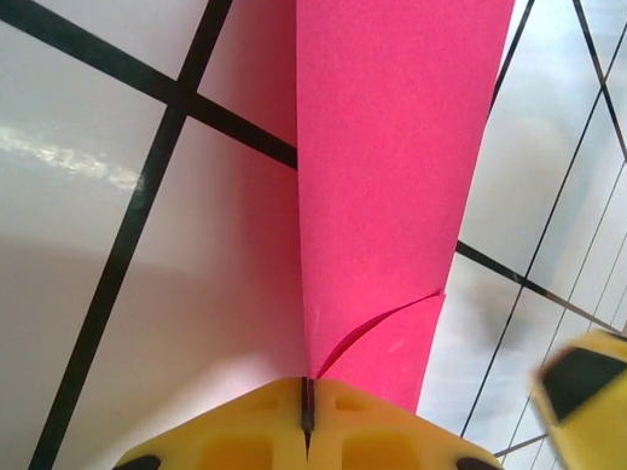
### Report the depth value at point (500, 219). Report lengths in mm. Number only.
185

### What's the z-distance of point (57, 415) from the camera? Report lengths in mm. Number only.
76

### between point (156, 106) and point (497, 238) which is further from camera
point (497, 238)

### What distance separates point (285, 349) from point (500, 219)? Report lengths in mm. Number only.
111

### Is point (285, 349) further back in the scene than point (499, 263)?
no

